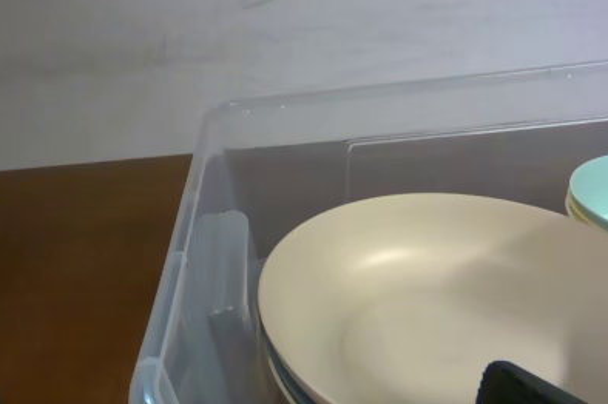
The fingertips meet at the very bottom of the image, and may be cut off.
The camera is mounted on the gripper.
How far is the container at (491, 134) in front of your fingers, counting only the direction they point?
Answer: 11 inches
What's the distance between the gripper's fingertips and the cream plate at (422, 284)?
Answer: 10 inches
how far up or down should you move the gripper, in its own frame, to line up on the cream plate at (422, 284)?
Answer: 4 inches down
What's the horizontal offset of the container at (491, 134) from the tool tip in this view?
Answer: 7 inches right
